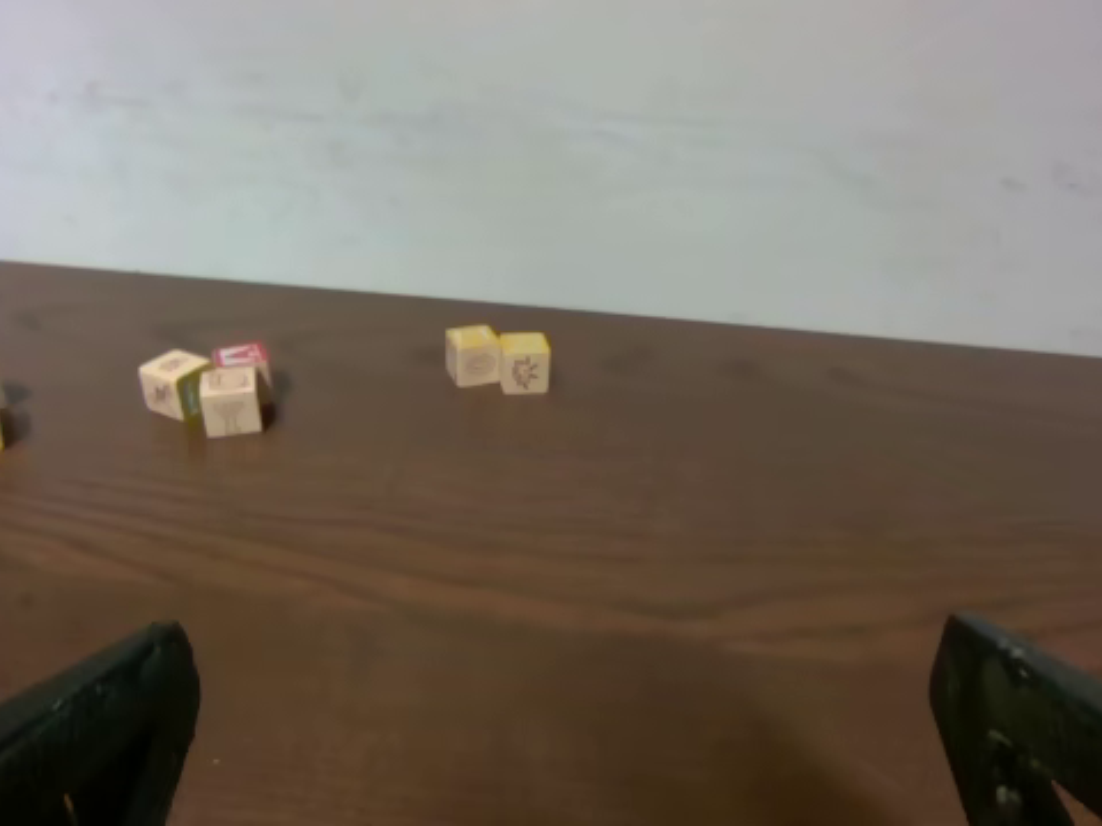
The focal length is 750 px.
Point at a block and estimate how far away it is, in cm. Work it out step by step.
Pixel: (171, 375)
Endpoints: (164, 413), (178, 351)
Size in the image = sqrt((178 - 164)^2 + (413 - 351)^2) = 64 px
Actual size ≈ 3.8 cm
Depth = focal length * actual size / size in the image = 750 * 3.8 / 64 = 44.5 cm
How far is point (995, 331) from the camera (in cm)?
57.1
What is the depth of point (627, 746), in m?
0.272
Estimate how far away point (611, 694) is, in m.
0.293
